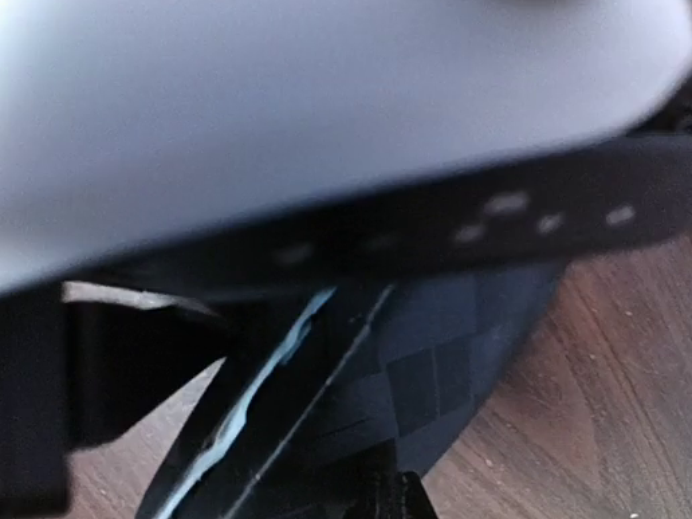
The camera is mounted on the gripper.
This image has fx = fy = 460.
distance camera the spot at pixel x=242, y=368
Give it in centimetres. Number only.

9.1

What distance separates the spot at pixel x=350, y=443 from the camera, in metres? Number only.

0.091

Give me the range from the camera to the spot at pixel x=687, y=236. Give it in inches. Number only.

5.2

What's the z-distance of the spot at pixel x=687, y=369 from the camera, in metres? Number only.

0.135

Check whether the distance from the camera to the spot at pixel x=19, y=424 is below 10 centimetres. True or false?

true

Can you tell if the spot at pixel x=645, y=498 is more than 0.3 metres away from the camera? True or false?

false

